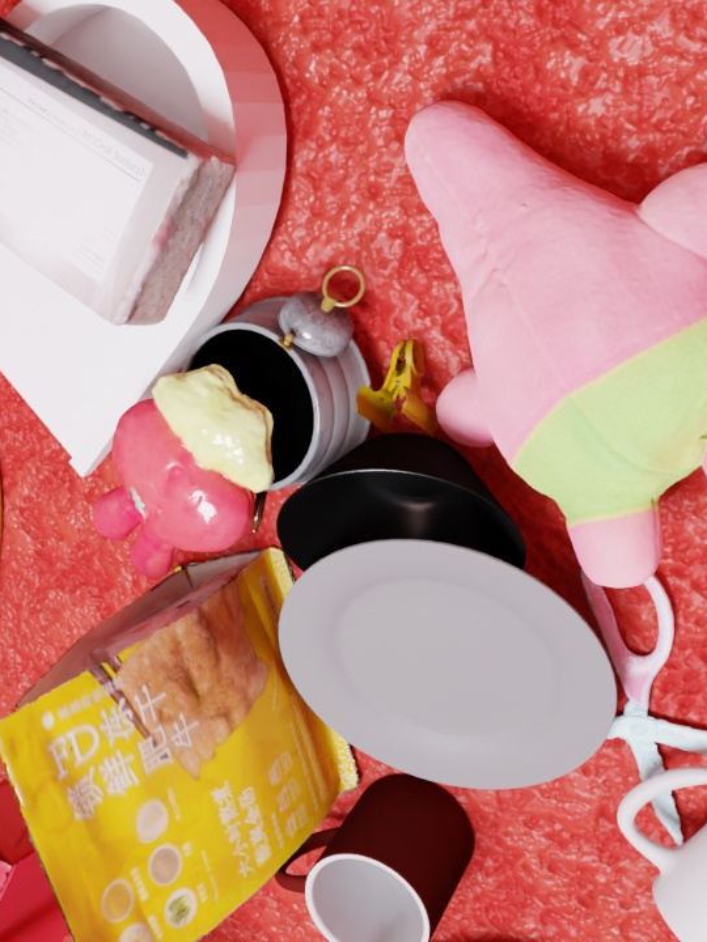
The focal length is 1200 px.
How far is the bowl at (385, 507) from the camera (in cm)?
61.6
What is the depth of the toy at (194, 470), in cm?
63.5
